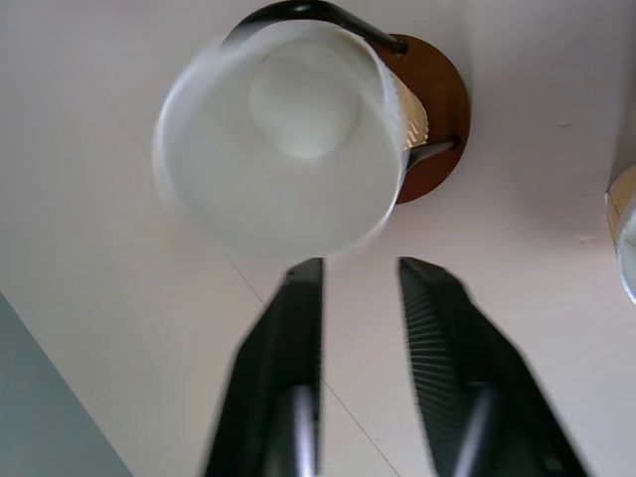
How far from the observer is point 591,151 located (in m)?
0.215

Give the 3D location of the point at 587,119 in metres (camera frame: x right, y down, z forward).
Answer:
(0.147, -0.066, 0.212)

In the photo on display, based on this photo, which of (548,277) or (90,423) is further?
(90,423)

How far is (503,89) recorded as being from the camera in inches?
8.84

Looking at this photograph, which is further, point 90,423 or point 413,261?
point 90,423

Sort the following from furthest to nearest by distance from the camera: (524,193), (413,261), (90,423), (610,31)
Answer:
(90,423)
(524,193)
(610,31)
(413,261)

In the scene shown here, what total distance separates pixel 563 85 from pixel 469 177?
69mm

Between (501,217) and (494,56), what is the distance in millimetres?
95

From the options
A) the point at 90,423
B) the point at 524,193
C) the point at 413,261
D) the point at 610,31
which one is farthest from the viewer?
the point at 90,423

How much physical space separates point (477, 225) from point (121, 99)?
320 millimetres

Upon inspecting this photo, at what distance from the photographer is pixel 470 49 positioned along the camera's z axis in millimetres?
225

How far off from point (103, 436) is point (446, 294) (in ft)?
2.010

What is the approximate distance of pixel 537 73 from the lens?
21.5 centimetres

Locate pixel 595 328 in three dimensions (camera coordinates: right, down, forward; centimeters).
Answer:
(17.2, 5.5, 24.0)

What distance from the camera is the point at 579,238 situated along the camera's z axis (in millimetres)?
230

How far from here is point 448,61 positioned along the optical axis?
0.746 ft

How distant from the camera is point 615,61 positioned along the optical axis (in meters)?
0.199

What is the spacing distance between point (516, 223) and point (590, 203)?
1.59 inches

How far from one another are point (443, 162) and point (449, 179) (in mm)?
13

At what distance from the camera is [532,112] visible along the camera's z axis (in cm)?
22.2

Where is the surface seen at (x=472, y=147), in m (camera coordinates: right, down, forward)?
(0.095, -0.057, 0.241)

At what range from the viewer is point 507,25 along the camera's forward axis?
21.4cm
